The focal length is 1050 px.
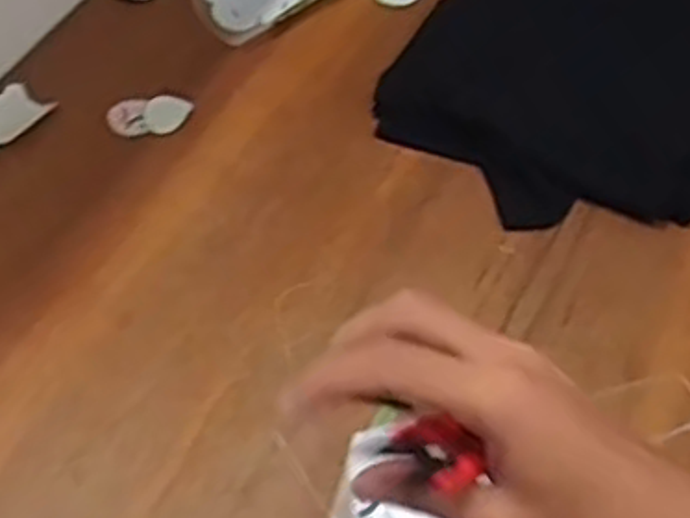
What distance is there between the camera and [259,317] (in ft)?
3.272

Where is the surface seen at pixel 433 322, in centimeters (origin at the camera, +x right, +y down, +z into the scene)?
(3.3, 2.3, 38.1)

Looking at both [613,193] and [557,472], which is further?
[613,193]

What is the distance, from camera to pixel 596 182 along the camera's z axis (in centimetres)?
108.9

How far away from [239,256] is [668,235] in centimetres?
43.5

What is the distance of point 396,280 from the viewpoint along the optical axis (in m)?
1.042

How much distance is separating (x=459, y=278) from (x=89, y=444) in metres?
0.371

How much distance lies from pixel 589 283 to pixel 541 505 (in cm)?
69.1

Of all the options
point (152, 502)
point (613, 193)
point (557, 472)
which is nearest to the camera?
point (557, 472)

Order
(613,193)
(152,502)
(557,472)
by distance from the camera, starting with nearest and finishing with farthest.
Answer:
(557,472), (152,502), (613,193)

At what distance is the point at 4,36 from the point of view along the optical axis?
1232 millimetres

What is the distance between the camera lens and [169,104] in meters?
1.191

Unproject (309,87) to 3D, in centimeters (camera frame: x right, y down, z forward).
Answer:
(-3.7, -20.0, 122.5)

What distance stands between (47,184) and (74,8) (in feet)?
1.030

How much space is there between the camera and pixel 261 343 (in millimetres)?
980

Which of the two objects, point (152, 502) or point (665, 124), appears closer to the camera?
point (152, 502)

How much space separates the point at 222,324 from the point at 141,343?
73 mm

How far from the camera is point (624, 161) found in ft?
3.535

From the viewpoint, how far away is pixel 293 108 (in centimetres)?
120.1

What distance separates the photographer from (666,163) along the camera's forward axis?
3.524 feet

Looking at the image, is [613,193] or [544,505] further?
[613,193]

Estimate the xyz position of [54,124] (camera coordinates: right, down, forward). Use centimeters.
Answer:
(-31.0, -14.7, 117.8)

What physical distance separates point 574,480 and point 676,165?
2.582ft
